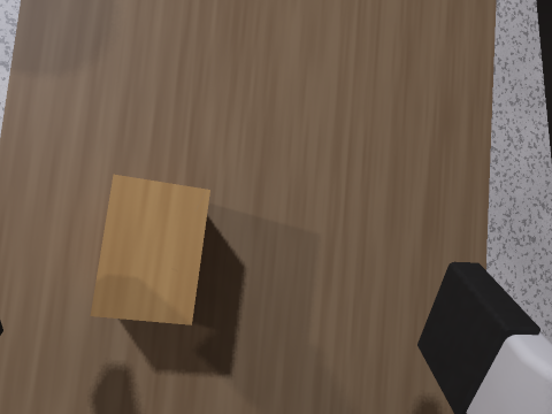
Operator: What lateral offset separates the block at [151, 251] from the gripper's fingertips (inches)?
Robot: Close to 0.8 in to the left.
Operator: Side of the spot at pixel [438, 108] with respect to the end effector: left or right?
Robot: It's right for the spot at pixel [438, 108].
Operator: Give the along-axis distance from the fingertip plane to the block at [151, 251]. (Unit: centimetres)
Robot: Something like 2.4 cm.
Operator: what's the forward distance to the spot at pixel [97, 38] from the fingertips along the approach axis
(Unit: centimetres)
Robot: Around 9.1 cm forward.
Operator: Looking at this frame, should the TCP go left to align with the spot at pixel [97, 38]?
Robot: yep
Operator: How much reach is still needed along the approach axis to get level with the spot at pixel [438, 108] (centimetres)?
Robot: The spot at pixel [438, 108] is 10.8 cm ahead.
